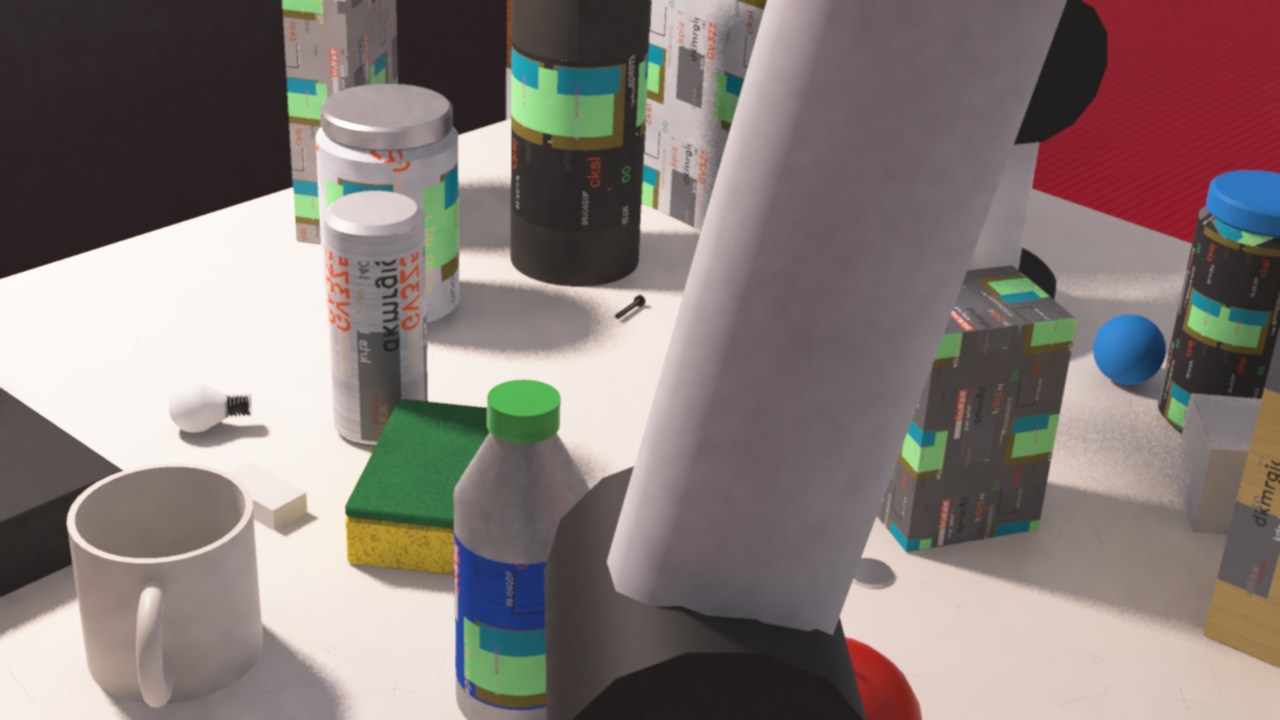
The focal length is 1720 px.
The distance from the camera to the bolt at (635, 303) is 110.8 cm.
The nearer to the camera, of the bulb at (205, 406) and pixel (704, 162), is the bulb at (205, 406).
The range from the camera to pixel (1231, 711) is 78.3 cm.
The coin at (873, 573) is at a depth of 86.2 cm.
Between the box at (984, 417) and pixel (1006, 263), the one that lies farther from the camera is pixel (1006, 263).
